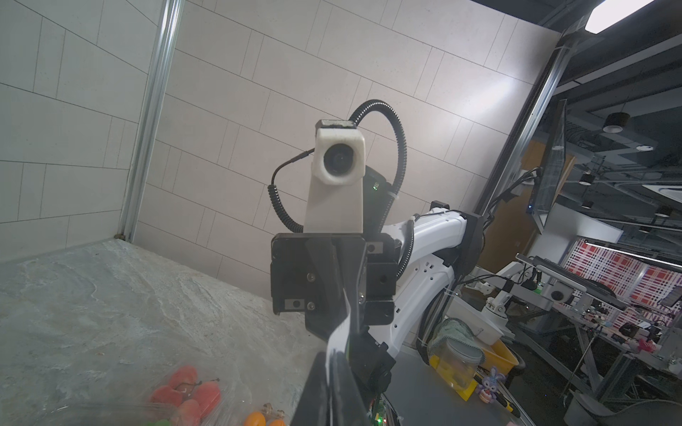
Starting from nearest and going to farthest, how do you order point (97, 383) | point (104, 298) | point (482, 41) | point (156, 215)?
1. point (97, 383)
2. point (104, 298)
3. point (482, 41)
4. point (156, 215)

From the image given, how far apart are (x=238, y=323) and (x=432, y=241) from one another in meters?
0.465

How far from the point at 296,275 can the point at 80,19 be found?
0.686 meters

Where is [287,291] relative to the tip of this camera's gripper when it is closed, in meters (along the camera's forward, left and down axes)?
(0.081, 0.032, -0.004)

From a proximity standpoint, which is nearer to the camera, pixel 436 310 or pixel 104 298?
pixel 104 298

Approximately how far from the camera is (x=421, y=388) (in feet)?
1.924

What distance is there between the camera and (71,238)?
59.8cm

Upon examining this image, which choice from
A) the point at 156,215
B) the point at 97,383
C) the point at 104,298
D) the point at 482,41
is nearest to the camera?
the point at 97,383

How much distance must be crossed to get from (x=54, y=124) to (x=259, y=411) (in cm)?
66.2

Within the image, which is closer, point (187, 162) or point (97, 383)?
point (97, 383)

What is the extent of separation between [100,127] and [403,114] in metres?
0.758

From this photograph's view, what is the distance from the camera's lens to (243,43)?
0.635 m

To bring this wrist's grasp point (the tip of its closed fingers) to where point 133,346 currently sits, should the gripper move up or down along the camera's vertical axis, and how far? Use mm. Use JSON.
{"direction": "down", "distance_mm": 150}

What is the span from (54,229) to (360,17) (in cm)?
88.6

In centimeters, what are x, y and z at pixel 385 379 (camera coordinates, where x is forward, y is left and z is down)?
(39.9, -9.2, 24.5)

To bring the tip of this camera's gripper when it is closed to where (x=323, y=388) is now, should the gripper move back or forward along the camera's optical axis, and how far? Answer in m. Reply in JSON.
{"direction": "back", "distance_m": 0.023}

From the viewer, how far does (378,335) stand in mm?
420

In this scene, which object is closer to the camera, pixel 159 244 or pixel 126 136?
pixel 126 136

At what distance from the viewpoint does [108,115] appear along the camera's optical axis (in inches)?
22.70

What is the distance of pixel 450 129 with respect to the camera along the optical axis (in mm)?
652

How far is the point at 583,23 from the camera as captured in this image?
53.3 centimetres

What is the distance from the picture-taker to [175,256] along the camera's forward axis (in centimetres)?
75.9

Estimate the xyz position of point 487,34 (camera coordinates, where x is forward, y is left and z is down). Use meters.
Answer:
(0.605, -0.399, -0.450)

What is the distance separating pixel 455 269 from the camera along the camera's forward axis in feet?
1.461

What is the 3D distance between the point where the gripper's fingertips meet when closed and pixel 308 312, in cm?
7.3

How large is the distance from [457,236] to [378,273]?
26.6cm

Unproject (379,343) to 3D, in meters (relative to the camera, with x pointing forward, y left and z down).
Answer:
(0.408, -0.083, 0.193)
